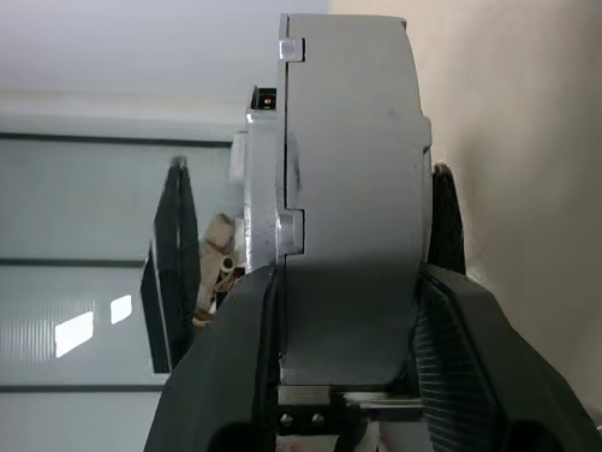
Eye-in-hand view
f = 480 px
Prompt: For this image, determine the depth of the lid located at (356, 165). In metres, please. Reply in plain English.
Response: From the look of it, the lid located at (356, 165) is 0.087 m from the camera.

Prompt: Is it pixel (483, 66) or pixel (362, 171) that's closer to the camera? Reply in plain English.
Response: Looking at pixel (483, 66) and pixel (362, 171), what sits nearer the lens is pixel (362, 171).

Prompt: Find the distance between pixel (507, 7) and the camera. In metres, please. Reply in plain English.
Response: Pixel (507, 7) has a depth from the camera of 0.208 m.

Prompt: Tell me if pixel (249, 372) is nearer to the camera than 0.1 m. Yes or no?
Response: Yes

